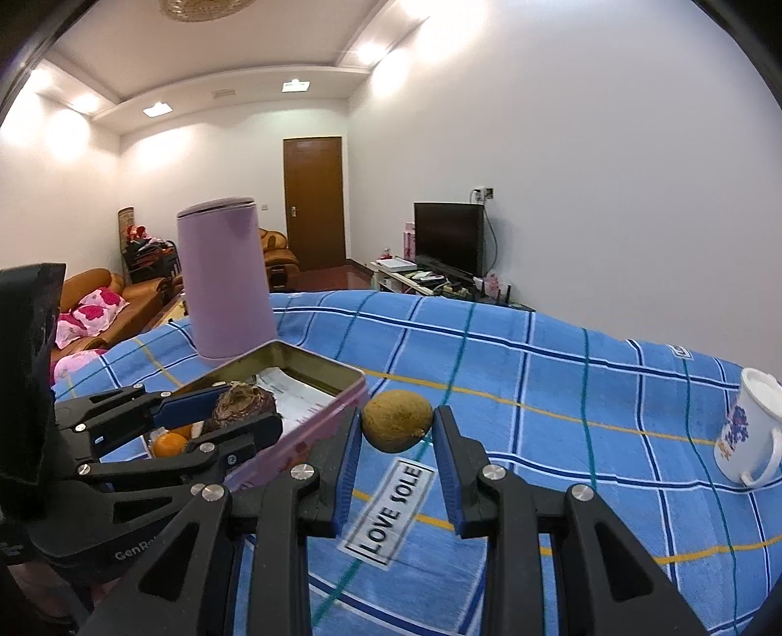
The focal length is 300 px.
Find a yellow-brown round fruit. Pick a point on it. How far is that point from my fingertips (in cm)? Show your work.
Where the fingertips would meet: pixel (397, 419), depth ≈ 12.9 cm
Yellow-brown round fruit: pixel (397, 427), depth ≈ 10.9 cm
Forward = object depth - fingertip depth = 10.9 - 12.9 = -2.0 cm
Right of the fingertips ≈ 0.0 cm
Down from the fingertips ≈ -0.3 cm
Distance = √(forward² + right² + down²) = √((-2.0)² + 0.0² + (-0.3)²) = 2.0 cm
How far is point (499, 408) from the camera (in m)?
0.29
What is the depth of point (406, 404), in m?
0.11
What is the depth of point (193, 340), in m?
0.42
